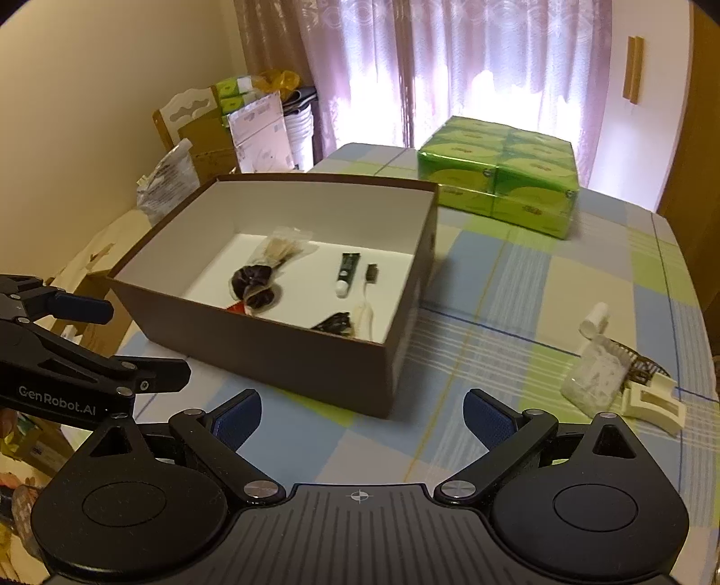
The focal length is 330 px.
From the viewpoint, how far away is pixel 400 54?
113.1 cm

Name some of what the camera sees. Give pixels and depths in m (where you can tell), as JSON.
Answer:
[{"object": "clear pouch", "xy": [593, 375]}, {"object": "small white tube", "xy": [594, 318], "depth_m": 0.318}, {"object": "cream hair clip", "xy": [655, 402]}, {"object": "dark comb", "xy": [641, 366], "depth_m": 0.264}]

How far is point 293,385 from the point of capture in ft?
1.019

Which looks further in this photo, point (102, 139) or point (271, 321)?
point (102, 139)

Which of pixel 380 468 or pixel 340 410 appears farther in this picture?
pixel 340 410

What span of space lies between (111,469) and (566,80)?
1575 mm

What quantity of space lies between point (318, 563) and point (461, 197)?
1.751 feet

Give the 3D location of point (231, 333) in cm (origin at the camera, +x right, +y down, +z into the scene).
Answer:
(-10.6, 1.8, 27.6)

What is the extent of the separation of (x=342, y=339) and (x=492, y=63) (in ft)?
4.720

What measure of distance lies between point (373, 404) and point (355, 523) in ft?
0.787

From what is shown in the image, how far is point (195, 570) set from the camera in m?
0.035

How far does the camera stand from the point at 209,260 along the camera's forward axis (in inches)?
18.82

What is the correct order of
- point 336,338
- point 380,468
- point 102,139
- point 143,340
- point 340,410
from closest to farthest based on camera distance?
1. point 336,338
2. point 380,468
3. point 340,410
4. point 143,340
5. point 102,139

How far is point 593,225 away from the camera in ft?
1.533

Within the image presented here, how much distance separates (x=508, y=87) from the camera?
1.066 m

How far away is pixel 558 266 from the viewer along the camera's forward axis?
413 mm

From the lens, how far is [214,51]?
1355 mm

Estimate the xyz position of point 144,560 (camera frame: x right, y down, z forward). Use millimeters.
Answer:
(-32, 38, 33)
